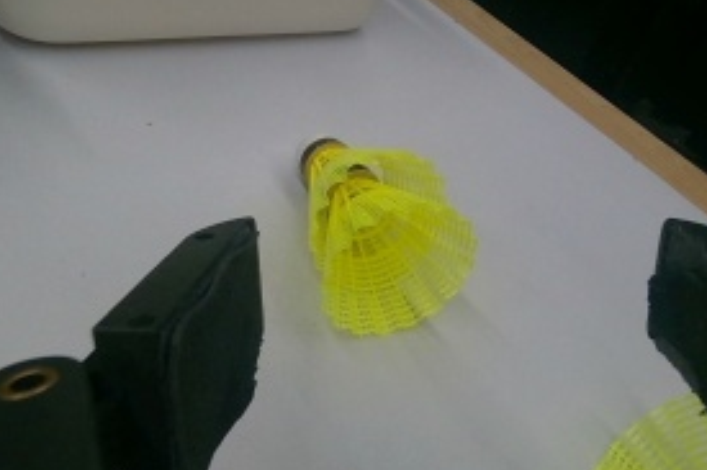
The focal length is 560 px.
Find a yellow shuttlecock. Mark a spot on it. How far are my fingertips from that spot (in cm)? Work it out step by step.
Where the fingertips would meet: at (451, 258), depth ≈ 11.2 cm
Yellow shuttlecock: at (392, 237), depth ≈ 24.8 cm
Forward = object depth - fingertip depth = 24.8 - 11.2 = 13.6 cm
Right of the fingertips ≈ -1.5 cm
Down from the fingertips ≈ 0.1 cm
Total distance = √(forward² + right² + down²) = √(13.6² + (-1.5)² + 0.1²) = 13.7 cm
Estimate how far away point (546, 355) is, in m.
0.25
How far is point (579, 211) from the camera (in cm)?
33.4
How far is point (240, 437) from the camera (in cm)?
18.5
